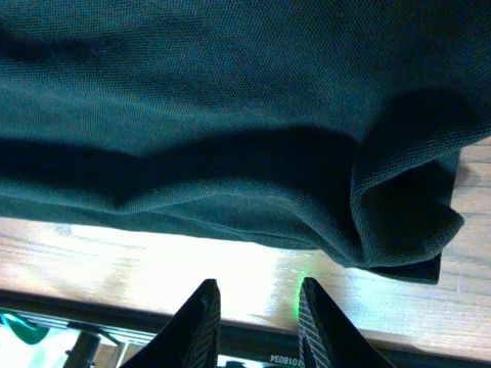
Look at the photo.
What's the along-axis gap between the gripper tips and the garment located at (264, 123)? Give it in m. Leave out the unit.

0.054

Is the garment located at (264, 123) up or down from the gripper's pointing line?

up

